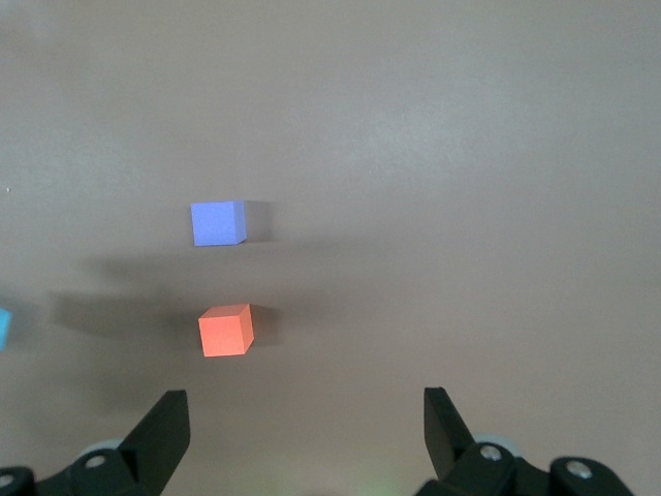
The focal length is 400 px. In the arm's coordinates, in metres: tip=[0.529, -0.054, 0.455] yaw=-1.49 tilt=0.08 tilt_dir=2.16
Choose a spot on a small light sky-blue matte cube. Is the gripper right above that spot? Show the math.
Small light sky-blue matte cube: pixel (219, 221)
Where the gripper would land: (342, 243)
Error right in the image ≈ -0.168 m
Error up in the image ≈ 0.040 m
Image right, in the arm's axes = (cos(yaw), sin(yaw)) = (cos(-1.49), sin(-1.49)) = (0.081, -0.997)
Image up, in the arm's axes = (-sin(yaw), cos(yaw)) = (0.997, 0.081)
Move = error right × image right + error up × image up = -0.168 × (0.081, -0.997) + 0.040 × (0.997, 0.081) = (0.026, 0.171) m
New position = tip + move = (0.529, -0.054) + (0.026, 0.171) = (0.555, 0.117) m
Length of the move = √(0.026² + 0.171²) = 0.173 m
Lined up (within 0.02 m)? 0.173 ≥ 0.02, so no
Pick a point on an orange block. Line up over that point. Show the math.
Orange block: pixel (225, 326)
Where the gripper would land: (342, 243)
Error right in the image ≈ -0.170 m
Error up in the image ≈ -0.114 m
Image right, in the arm's axes = (cos(yaw), sin(yaw)) = (cos(-1.49), sin(-1.49)) = (0.081, -0.997)
Image up, in the arm's axes = (-sin(yaw), cos(yaw)) = (0.997, 0.081)
Move = error right × image right + error up × image up = -0.170 × (0.081, -0.997) + (-0.114) × (0.997, 0.081) = (-0.127, 0.160) m
New position = tip + move = (0.529, -0.054) + (-0.127, 0.160) = (0.402, 0.106) m
Length of the move = √((-0.127)² + 0.160²) = 0.204 m
Lined up before the move (within 0.02 m)? 0.204 ≥ 0.02, so no
